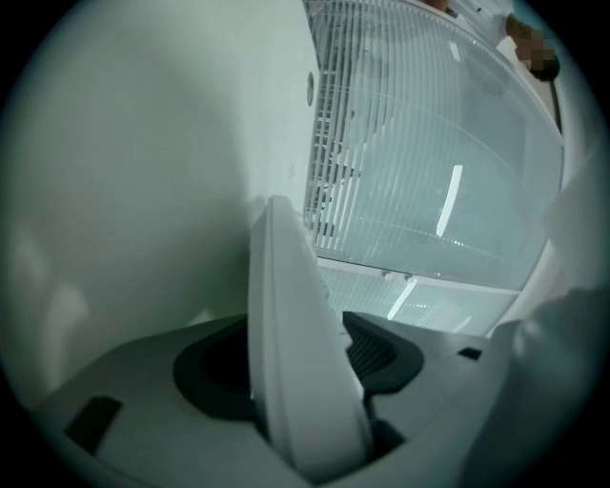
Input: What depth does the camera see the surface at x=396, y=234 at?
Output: 424 mm.
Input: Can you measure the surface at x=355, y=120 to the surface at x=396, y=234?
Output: 364 mm.
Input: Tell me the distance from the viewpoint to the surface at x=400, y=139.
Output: 304 mm.
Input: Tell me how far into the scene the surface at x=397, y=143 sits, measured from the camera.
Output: 311 mm.
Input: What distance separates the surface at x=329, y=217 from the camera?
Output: 436 mm.
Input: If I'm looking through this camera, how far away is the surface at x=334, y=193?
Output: 400 mm.
